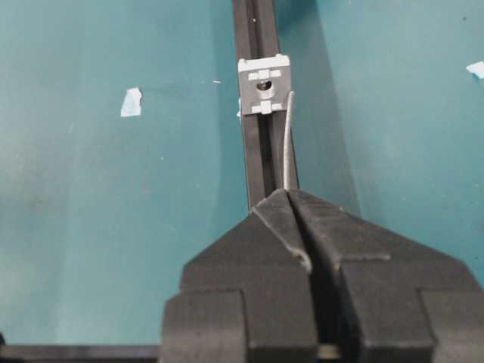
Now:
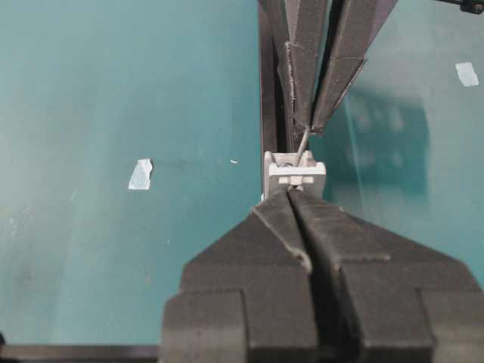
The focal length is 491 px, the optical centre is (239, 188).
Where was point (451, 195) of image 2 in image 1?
[424, 91]
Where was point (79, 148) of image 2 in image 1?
[71, 85]
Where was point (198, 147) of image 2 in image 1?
[182, 72]
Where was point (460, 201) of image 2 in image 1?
[432, 96]
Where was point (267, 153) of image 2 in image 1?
[241, 60]
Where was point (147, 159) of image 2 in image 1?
[136, 88]
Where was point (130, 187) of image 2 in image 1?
[122, 114]
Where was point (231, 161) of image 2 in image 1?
[214, 81]
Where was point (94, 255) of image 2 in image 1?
[95, 178]
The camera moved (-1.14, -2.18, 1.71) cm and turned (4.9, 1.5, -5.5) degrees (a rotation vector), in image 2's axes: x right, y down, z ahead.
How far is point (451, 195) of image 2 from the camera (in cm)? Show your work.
Same point in image 1: (424, 91)
Lens distortion: small
With the camera's turn undone = (424, 91) rotated by (-4.9, -1.5, 5.5) degrees = (414, 152)
Disparity in y = 152 - 195 = -43 px
Pixels from centre = 152 - 188 = -36 px
Depth = (focal length * move down - pixels from centre * move ahead) / disparity = (491 * (-2.18) - (-36) * 1.71) / (-43) = (-1070.38 - (-61.56)) / (-43) = -1008.82 / (-43) = 23.5 cm
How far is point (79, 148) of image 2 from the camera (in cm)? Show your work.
Same point in image 1: (71, 85)
Lens distortion: small
With the camera's turn undone = (71, 85) rotated by (-4.9, -1.5, 5.5) degrees = (68, 111)
Disparity in y = 111 - 148 = -37 px
Pixels from centre = 111 - 188 = -77 px
Depth = (focal length * move down - pixels from centre * move ahead) / disparity = (491 * (-2.18) - (-77) * 1.71) / (-37) = (-1070.38 - (-131.67)) / (-37) = -938.71 / (-37) = 25.4 cm
